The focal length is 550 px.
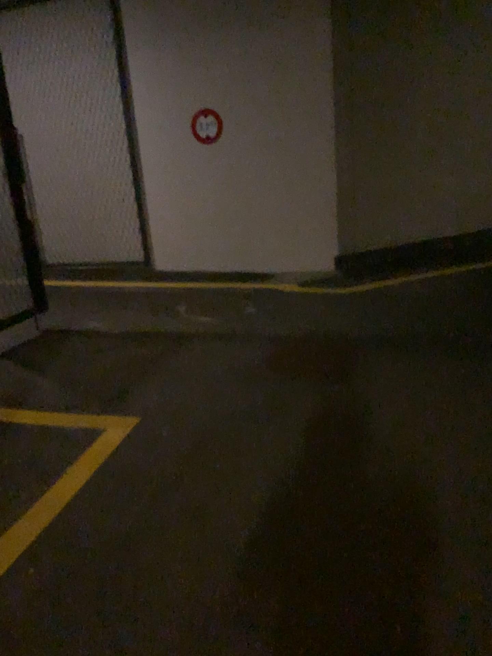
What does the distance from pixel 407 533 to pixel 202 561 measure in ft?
2.68

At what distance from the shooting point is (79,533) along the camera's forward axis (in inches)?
92.2

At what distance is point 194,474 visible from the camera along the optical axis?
271 centimetres

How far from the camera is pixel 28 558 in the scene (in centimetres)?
222

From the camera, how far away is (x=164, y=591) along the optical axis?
6.50ft

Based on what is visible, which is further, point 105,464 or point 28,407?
point 28,407

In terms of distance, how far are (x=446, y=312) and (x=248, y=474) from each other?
2950 millimetres

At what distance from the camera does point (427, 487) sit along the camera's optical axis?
2473 mm

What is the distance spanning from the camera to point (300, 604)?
1.88 metres

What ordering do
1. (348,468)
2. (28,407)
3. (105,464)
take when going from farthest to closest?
(28,407) → (105,464) → (348,468)

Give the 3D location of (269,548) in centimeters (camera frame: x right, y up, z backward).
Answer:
(9, -89, -216)

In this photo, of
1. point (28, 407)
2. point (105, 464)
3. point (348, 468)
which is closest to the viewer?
point (348, 468)

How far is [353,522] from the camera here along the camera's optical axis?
7.46ft

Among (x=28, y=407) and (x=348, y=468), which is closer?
(x=348, y=468)

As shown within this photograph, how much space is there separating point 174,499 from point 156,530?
0.71ft

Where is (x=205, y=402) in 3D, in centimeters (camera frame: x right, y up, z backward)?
(-25, -51, -348)

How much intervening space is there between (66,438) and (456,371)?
2.50 meters

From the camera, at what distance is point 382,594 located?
1.89 m

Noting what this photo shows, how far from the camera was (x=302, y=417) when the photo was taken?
3.20 meters

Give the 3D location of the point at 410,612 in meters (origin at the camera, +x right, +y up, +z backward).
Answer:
(0.54, -0.96, -1.81)

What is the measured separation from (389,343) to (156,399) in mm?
1880

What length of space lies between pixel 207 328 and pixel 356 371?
1625 millimetres
